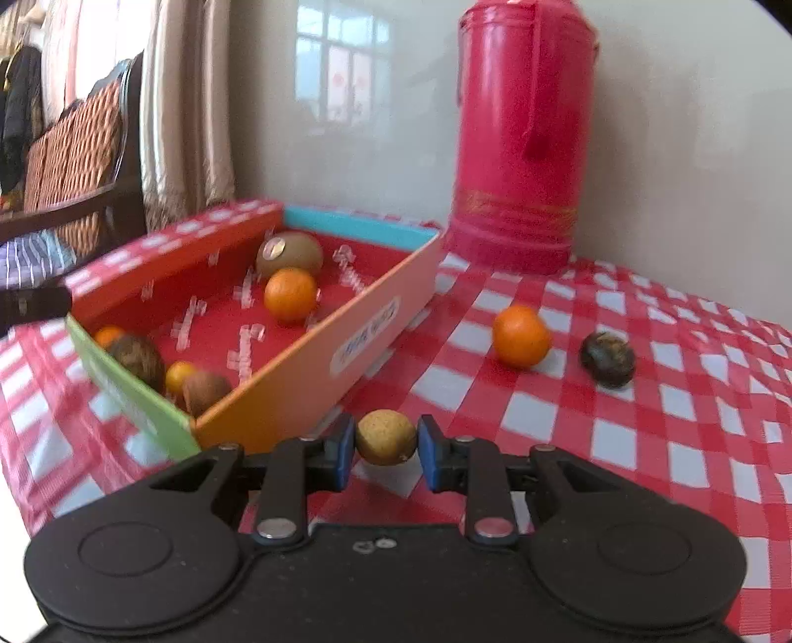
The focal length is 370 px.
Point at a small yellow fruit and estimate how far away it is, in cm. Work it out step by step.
Position in the image: (386, 438)
Opposite edges: (386, 409), (386, 465)
Apparent size = 465 - 409 = 56 px
Physical size: about 1.9 cm
Distance from the camera = focal length * physical size / apparent size = 370 * 1.9 / 56 = 12.6 cm
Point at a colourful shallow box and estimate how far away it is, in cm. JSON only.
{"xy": [188, 275], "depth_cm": 26.9}
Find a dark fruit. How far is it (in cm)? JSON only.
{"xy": [606, 355], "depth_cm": 21.7}
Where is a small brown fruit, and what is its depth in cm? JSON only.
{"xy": [204, 389], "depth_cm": 16.6}
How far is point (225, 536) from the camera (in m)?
0.051
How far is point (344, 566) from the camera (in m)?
0.048
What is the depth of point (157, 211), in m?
0.600
